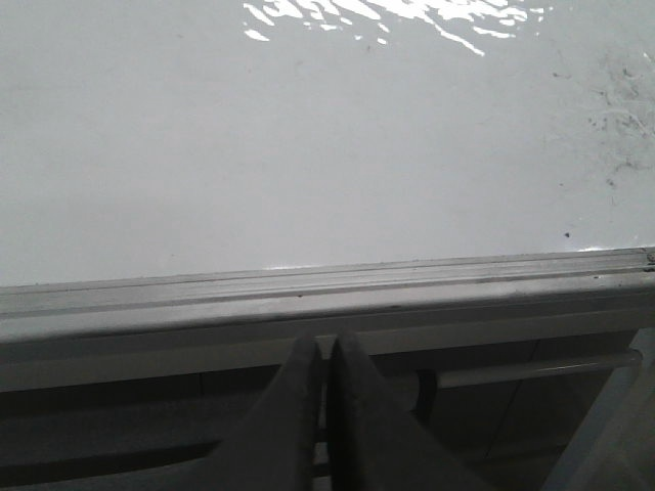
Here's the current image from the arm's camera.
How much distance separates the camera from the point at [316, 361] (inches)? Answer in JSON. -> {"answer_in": 3.8}
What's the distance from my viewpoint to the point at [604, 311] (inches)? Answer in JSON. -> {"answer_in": 9.5}
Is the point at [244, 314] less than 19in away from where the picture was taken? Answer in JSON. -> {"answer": true}
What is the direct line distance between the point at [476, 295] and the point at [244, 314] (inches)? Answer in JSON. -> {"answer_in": 3.9}
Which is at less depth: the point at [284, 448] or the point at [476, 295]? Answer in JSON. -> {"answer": "point at [284, 448]"}
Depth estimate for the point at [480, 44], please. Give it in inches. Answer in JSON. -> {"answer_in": 9.0}
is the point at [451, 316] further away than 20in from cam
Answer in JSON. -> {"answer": false}
